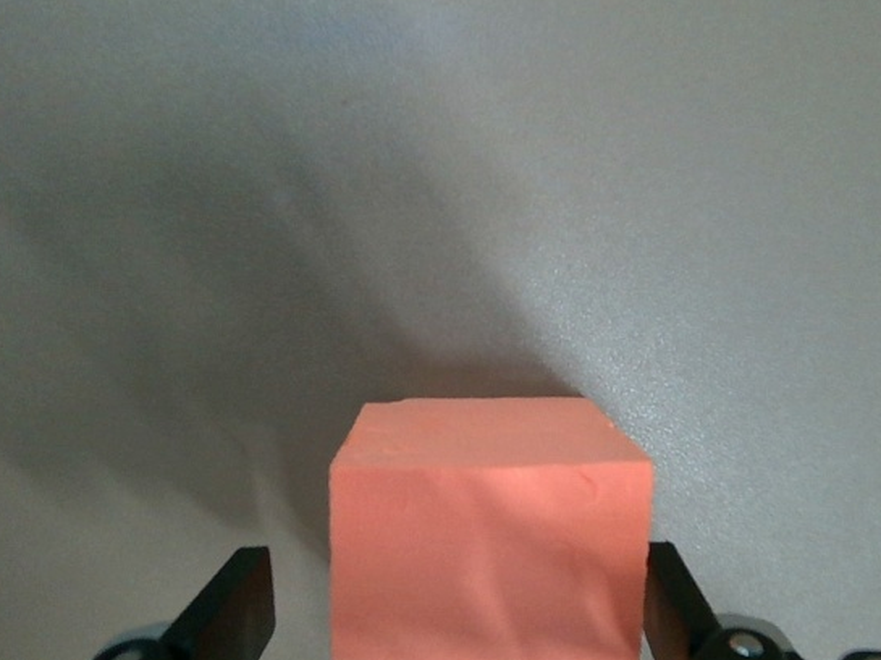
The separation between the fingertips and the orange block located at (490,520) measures 6 cm.
